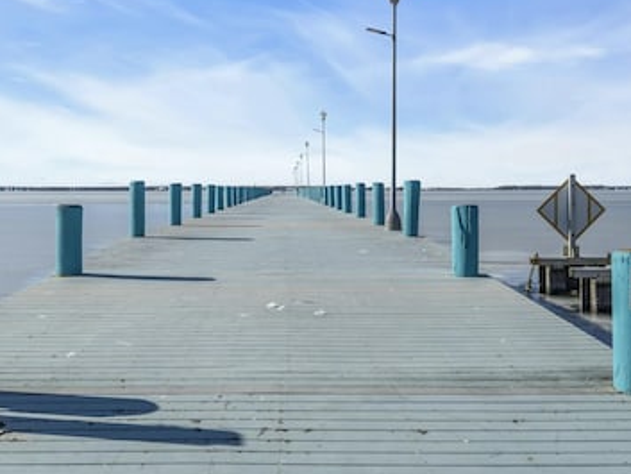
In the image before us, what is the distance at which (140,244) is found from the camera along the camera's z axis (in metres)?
16.4

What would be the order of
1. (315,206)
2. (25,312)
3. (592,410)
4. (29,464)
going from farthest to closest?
(315,206), (25,312), (592,410), (29,464)

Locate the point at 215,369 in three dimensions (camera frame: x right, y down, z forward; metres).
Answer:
(-0.76, 1.00, 6.06)

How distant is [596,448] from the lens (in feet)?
15.0

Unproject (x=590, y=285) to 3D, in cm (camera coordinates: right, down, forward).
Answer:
(463, 80, 1370)

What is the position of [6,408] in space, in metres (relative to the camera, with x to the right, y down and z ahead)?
(-1.97, 1.09, 5.07)

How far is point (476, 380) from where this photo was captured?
5.91 m

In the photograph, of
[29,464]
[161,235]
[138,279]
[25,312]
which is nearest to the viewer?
[29,464]

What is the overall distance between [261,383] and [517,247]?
23.3m

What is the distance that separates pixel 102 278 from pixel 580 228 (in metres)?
7.62

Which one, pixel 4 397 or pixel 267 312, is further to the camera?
pixel 267 312

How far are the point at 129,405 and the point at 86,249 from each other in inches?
813

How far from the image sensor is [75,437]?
457 centimetres

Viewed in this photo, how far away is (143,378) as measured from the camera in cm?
581

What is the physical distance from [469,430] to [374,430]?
56cm

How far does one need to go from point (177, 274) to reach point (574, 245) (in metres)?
6.94

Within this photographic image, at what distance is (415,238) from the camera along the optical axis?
18158mm

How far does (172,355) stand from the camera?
6481mm

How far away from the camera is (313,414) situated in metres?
5.02

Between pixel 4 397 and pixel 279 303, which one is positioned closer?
pixel 4 397

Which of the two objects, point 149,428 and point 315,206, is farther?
point 315,206

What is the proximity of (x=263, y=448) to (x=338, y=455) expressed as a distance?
41 centimetres

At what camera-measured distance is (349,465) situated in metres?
4.25
